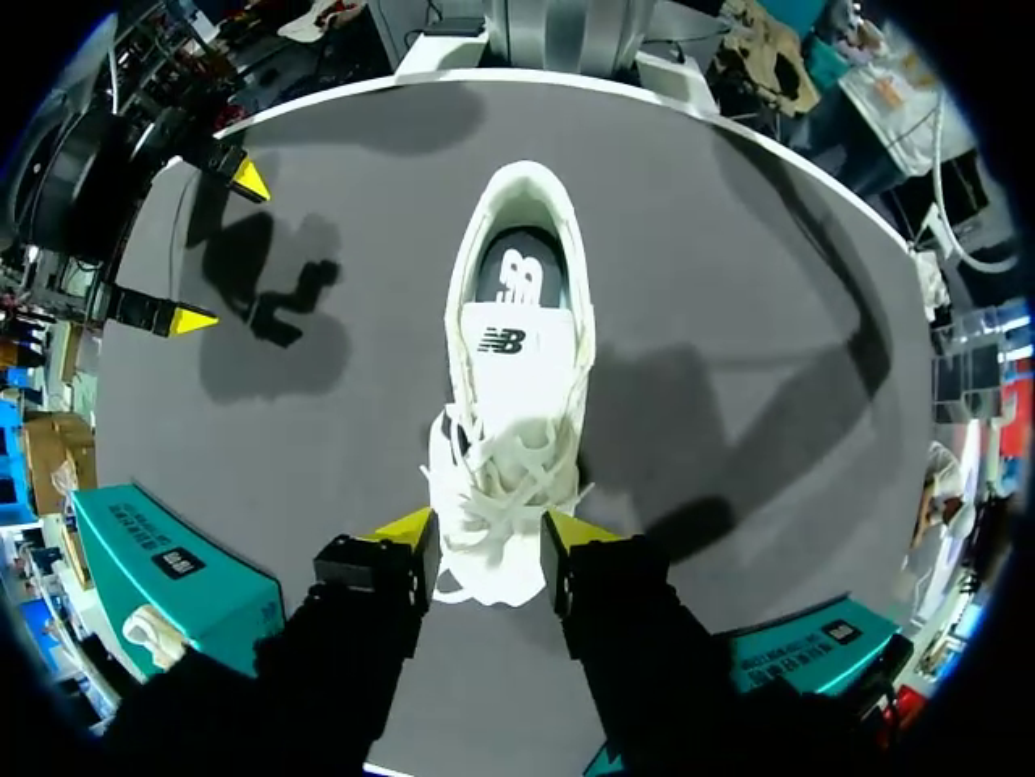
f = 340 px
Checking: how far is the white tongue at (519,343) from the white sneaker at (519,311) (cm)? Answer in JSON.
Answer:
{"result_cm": 1.7}
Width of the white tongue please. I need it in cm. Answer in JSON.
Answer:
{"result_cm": 5.1}
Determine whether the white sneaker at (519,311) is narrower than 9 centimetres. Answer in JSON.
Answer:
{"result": true}
